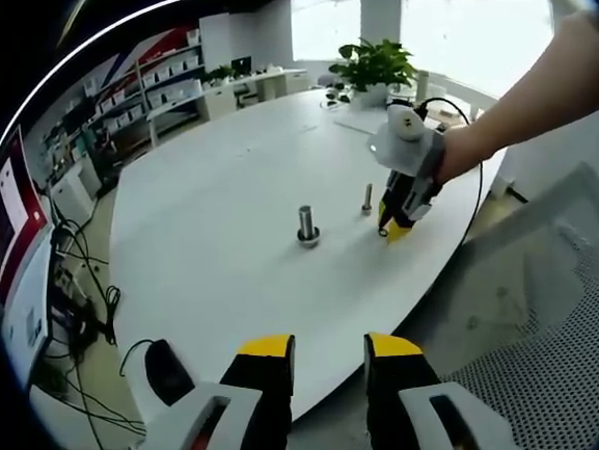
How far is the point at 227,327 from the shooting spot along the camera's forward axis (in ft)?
0.866

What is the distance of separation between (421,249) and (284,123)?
0.696 m

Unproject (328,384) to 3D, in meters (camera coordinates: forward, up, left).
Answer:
(0.201, -0.180, -0.028)

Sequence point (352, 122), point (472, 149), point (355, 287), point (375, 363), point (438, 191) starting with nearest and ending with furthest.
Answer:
point (375, 363) → point (472, 149) → point (438, 191) → point (355, 287) → point (352, 122)

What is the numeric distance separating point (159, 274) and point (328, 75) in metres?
3.554

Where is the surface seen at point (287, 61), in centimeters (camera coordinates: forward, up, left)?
(353.5, 327.5, 36.1)

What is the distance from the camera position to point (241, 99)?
390.7 centimetres

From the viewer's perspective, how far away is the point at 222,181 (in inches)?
20.75

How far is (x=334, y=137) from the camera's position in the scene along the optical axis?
2.107 ft

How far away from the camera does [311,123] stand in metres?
0.759

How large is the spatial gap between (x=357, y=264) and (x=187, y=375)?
0.964ft

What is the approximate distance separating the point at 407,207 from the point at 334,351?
214 millimetres

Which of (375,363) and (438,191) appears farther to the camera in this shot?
(438,191)

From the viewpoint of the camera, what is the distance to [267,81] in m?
3.005

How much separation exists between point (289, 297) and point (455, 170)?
27.5cm

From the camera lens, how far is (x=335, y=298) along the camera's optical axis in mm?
279

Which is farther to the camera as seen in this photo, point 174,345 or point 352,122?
point 352,122

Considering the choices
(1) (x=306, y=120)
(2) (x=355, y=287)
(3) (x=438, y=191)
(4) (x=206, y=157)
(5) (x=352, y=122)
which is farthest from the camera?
(1) (x=306, y=120)

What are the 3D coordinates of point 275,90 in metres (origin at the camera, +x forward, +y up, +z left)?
(3.125, 2.196, 0.451)

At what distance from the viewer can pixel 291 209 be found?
41.8 cm

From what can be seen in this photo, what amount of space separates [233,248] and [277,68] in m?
3.720

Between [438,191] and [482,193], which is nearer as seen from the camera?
[438,191]

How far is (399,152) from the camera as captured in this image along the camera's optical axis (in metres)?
0.212
